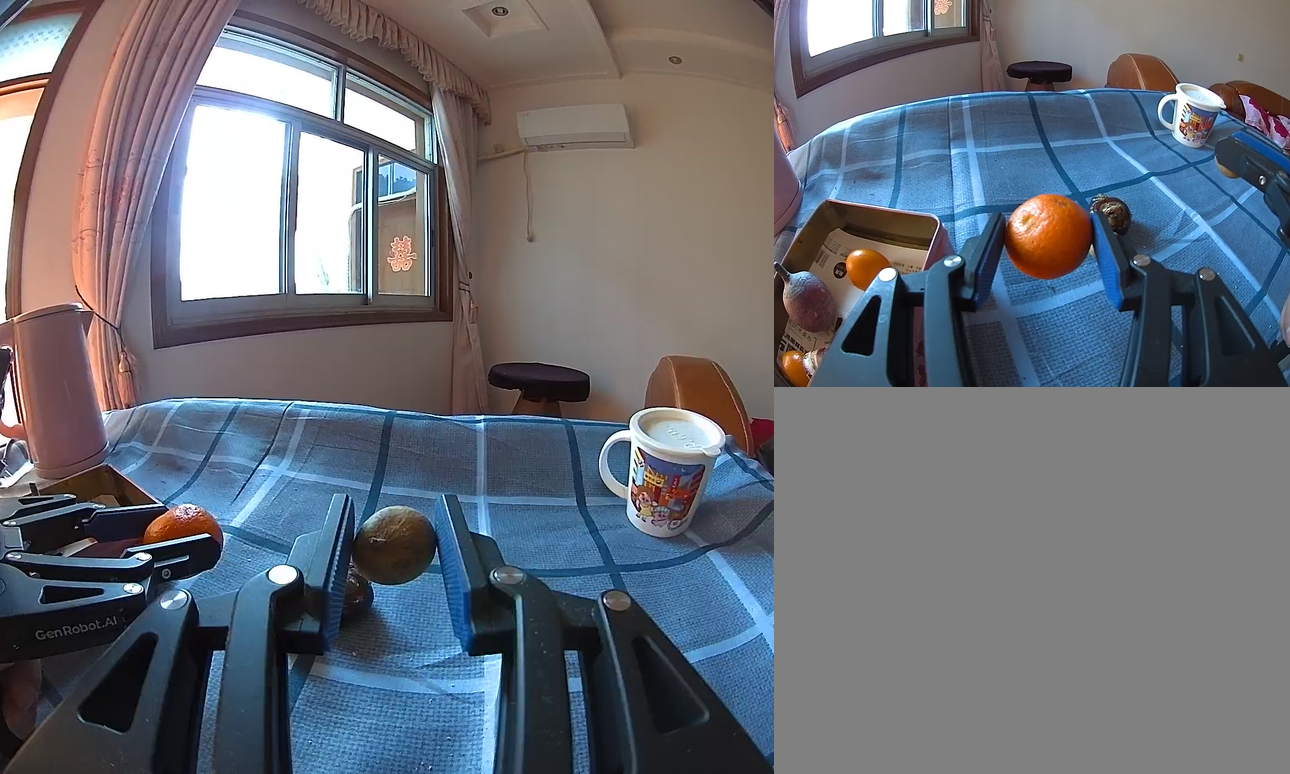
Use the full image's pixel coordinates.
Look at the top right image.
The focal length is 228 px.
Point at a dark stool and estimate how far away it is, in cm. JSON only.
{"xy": [1040, 71], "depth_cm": 184.4}
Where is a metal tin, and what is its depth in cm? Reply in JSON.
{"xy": [868, 225], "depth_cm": 15.9}
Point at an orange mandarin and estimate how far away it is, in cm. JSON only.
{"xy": [1049, 236], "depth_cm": 10.0}
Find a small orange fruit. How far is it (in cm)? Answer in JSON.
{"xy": [866, 267], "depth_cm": 11.5}
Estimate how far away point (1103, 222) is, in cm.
10.5
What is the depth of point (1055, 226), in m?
0.102
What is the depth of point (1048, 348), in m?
0.109
